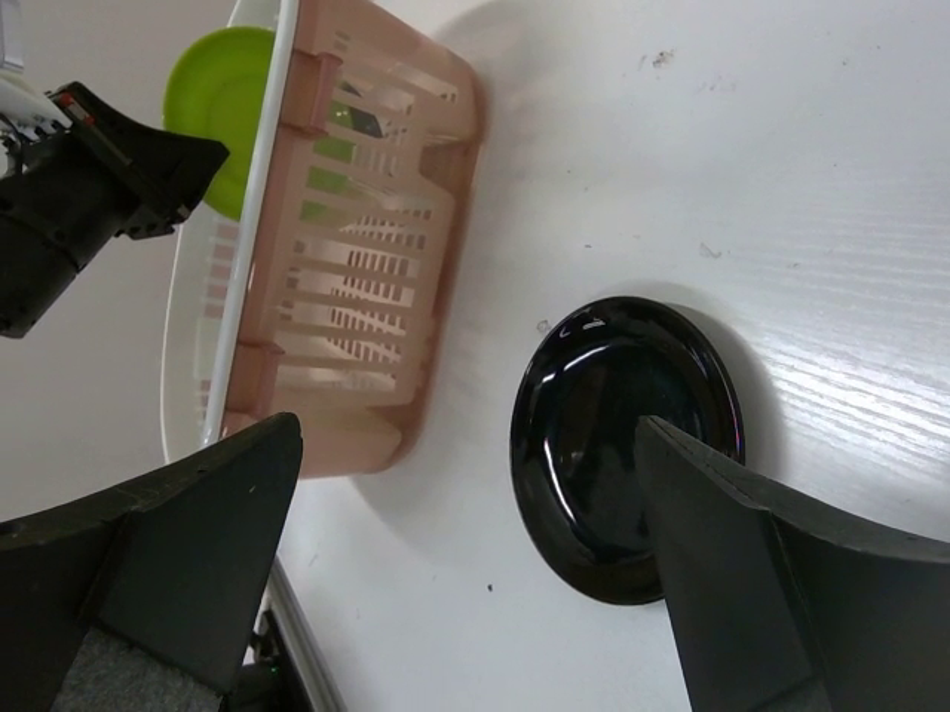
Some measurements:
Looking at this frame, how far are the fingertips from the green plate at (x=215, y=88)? 41.8 centimetres.
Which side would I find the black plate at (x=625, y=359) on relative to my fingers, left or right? Right.
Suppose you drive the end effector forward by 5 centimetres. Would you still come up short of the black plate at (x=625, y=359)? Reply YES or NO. YES.
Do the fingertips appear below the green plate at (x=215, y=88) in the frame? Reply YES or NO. YES.
